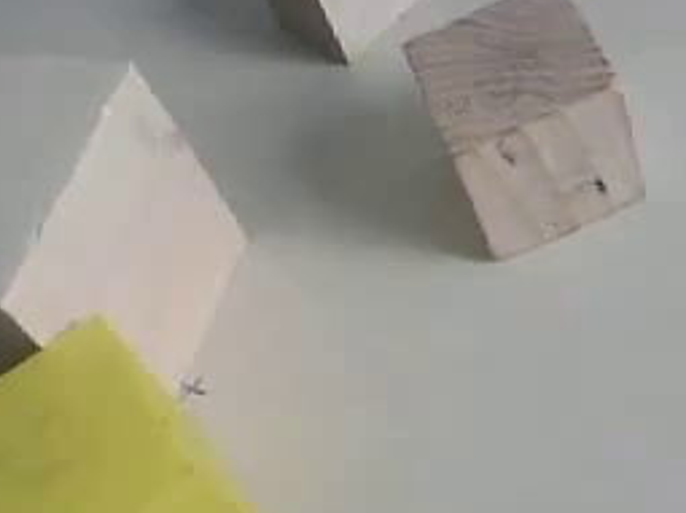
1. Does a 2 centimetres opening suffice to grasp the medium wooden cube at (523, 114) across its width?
No
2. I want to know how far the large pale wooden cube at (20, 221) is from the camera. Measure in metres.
0.329 metres
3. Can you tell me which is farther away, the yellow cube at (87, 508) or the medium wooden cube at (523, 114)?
The medium wooden cube
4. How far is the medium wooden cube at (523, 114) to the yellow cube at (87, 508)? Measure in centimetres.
15.0 centimetres
